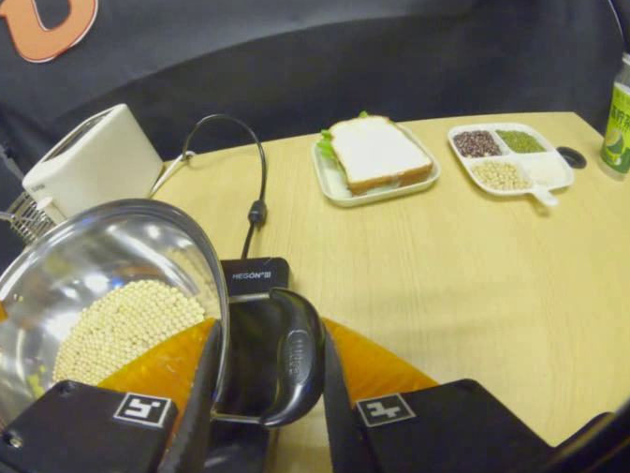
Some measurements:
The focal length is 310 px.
Query: Tell me how far into the scene the cooktop seen at x=255, y=276 sits, measured from the camera. Report lengths in inches.
Result: 9.5 in.
Query: Tell me how far into the scene the pot seen at x=94, y=274 sits, measured from the camera. Report lengths in inches.
Result: 8.6 in.
Query: Tell me how far into the scene the sandwich plate seen at x=374, y=157 sits, measured from the camera. Report lengths in inches.
Result: 13.9 in.
Query: Tell me how far into the scene point x=109, y=366 sits, measured from the camera. Report lengths in inches.
Result: 6.7 in.
Query: Tell me how far into the scene point x=168, y=130 sits, measured from the camera. Report lengths in inches.
Result: 21.5 in.
